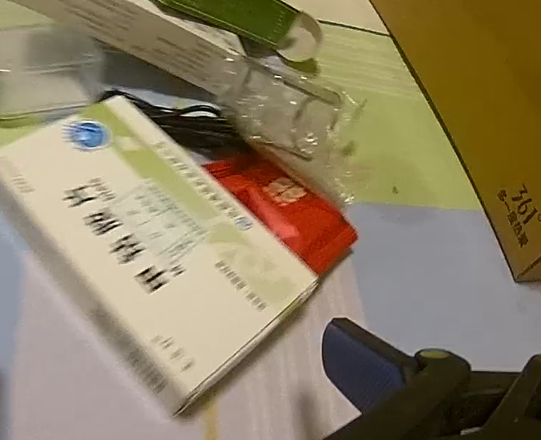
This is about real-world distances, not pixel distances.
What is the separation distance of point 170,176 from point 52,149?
0.153ft

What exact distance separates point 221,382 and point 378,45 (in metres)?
0.283

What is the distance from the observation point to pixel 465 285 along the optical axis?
10.36 inches

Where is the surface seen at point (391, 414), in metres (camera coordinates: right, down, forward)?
(0.020, 0.031, 0.080)

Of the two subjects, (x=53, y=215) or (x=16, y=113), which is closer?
(x=53, y=215)

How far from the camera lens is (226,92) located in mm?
241

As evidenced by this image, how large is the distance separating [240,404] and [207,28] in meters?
0.181

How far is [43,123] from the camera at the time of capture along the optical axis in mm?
222

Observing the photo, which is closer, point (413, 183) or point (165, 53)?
point (165, 53)

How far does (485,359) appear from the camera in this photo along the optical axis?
0.240 m

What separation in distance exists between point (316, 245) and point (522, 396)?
0.467 feet

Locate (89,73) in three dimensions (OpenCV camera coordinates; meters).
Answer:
(-0.086, -0.072, 0.241)

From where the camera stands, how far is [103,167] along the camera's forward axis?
0.193 meters

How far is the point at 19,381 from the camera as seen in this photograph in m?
0.159

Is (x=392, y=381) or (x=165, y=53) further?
(x=165, y=53)

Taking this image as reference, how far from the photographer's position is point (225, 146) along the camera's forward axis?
241 mm

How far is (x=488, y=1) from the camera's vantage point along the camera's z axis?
28.7 cm
